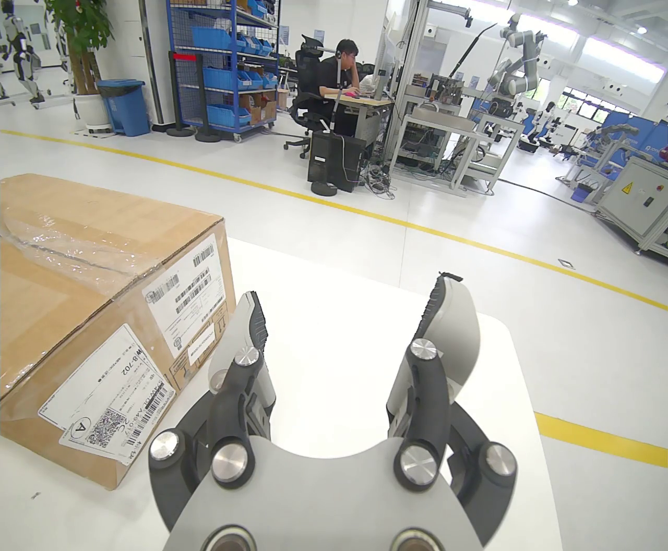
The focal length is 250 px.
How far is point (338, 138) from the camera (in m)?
2.21
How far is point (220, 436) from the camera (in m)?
0.07
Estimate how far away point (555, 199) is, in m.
3.07
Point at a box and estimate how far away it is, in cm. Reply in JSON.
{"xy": [119, 289], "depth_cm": 18.6}
